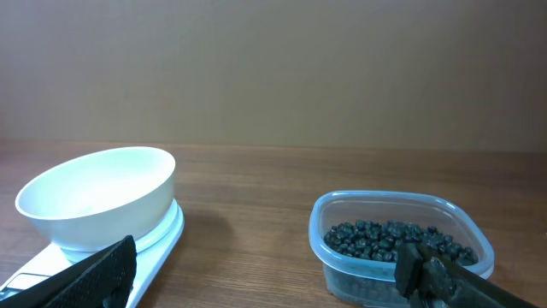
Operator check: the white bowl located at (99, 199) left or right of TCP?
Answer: Left
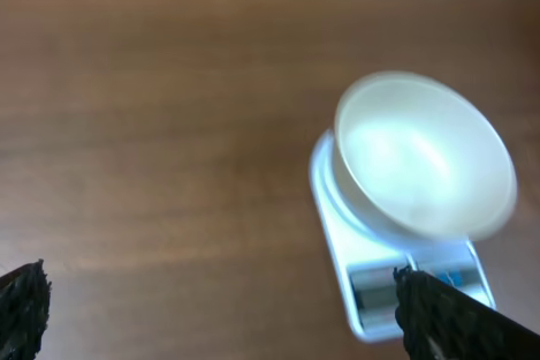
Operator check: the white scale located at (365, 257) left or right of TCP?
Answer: Right
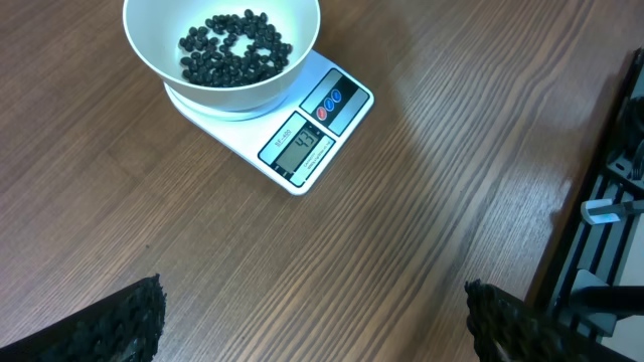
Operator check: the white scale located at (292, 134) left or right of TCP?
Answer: Left
